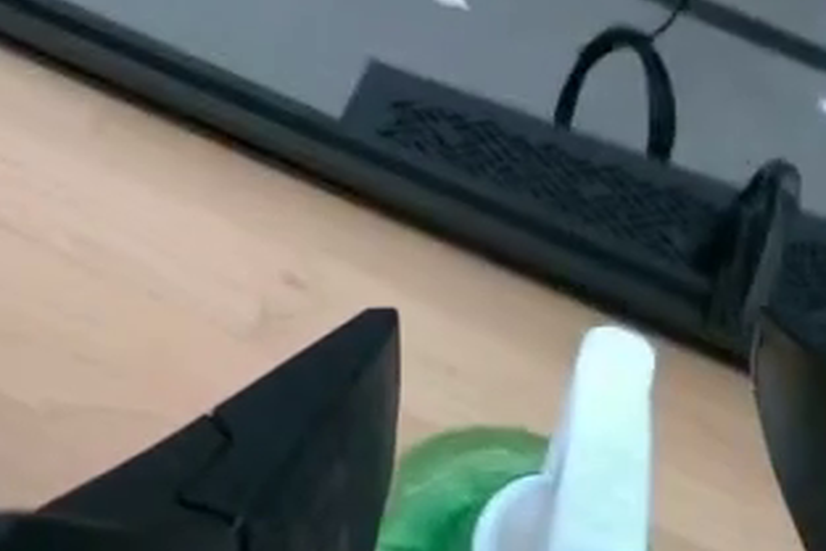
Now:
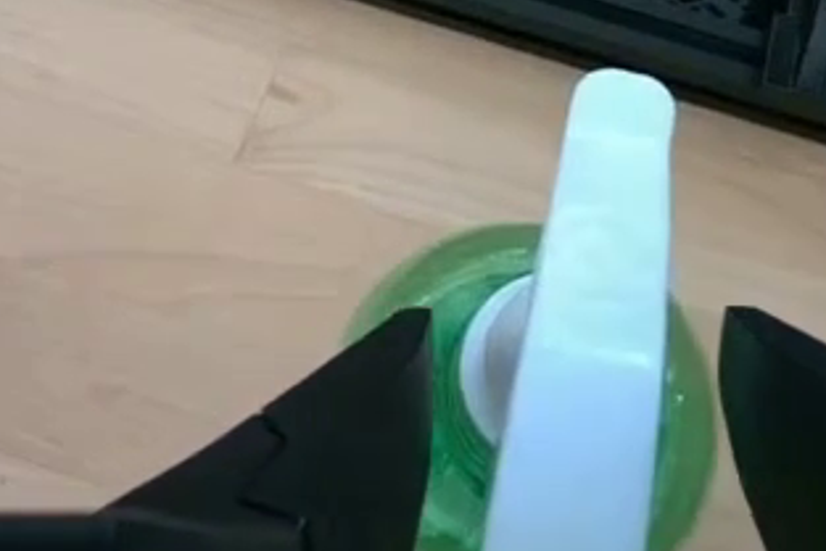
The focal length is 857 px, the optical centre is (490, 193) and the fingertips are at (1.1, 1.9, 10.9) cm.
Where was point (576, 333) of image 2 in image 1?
[587, 536]
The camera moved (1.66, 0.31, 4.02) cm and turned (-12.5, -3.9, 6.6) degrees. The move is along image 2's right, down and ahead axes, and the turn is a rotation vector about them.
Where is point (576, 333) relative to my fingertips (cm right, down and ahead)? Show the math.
Same point in image 1: (587, 536)
Lens distortion: small
Without the rotation = (587, 536) rotated by (12.5, 3.9, -6.6) degrees = (666, 321)
Disparity in x = 666 - 576 = 90 px
Pixels from centre = 666 - 490 = 176 px
Depth = (focal length · move right - pixels from centre · move ahead) / disparity = (857 · 1.66 - 176 · 4.02) / 90 = (1422.62 - 707.52) / 90 = 715.1 / 90 = 7.9 cm
Right of the camera = (x - centre x) · depth / focal length = (576 - 490) · 7.9 / 857 = 0.8 cm
Down from the camera = (y - centre y) · depth / focal length = (333 - 193) · 7.9 / 857 = 1.3 cm
Offset = (right, down, depth) - fingertips = (0.8, 1.3, 7.9) - (1.1, 1.9, 10.9) = (-0.3, -0.6, -3.0) cm
If I closed now, would that point be between the fingertips? maybe
